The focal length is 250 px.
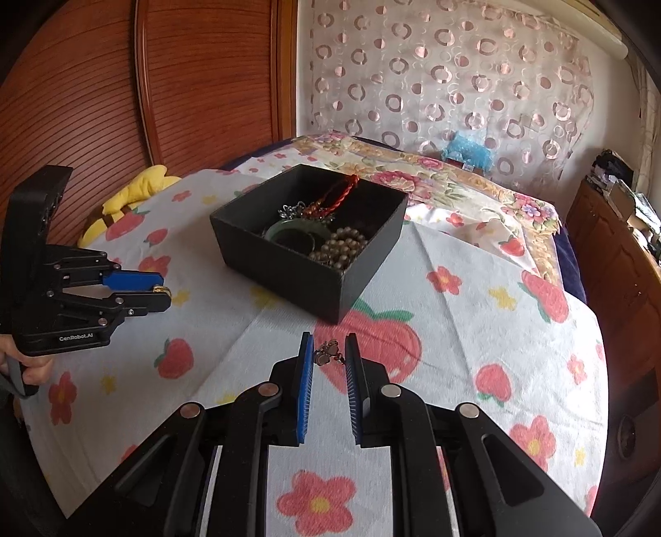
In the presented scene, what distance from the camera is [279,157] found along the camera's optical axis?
38.86 inches

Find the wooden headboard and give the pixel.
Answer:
[124,83]

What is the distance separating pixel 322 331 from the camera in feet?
0.605

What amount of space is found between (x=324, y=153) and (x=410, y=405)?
1.222 meters

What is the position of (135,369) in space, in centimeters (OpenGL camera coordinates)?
(-15.4, -7.2, -14.9)

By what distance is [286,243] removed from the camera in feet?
0.781

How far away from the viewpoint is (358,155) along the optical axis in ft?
3.839

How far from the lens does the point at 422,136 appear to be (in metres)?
1.654

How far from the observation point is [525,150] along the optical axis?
125.8 centimetres

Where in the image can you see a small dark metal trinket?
(329,352)

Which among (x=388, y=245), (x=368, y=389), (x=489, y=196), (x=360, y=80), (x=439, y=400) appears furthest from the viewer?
(x=360, y=80)

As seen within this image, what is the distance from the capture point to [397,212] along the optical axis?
198 millimetres

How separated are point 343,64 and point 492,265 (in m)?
2.109

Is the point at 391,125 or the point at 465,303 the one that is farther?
the point at 391,125

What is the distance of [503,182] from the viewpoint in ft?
4.931

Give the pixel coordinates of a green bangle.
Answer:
[296, 236]

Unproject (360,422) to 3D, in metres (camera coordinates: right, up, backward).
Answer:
(0.009, -0.044, -0.068)

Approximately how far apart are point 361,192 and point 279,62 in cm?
125.1

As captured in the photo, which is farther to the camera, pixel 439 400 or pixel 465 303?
pixel 465 303

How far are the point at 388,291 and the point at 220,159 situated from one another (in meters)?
1.063
